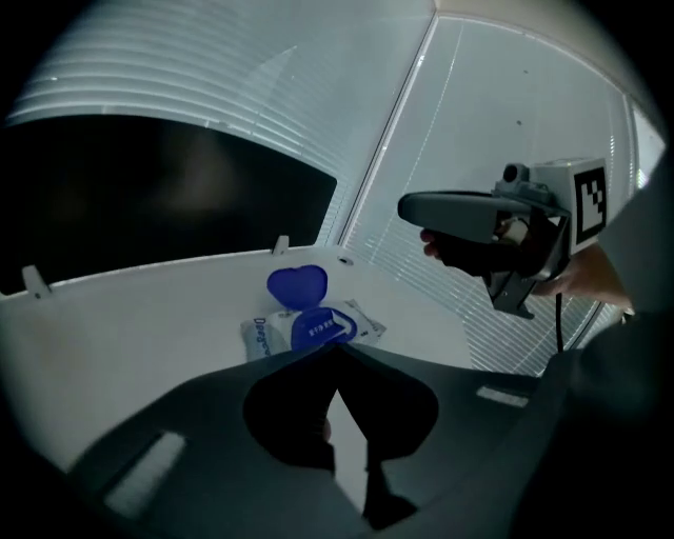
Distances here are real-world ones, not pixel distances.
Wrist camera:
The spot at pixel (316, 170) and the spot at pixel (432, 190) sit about 42 cm from each other.
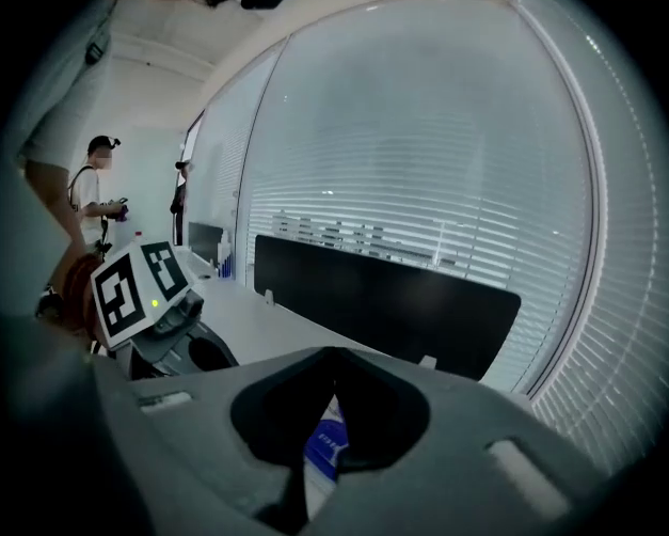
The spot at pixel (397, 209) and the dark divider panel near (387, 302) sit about 23 cm from each other.
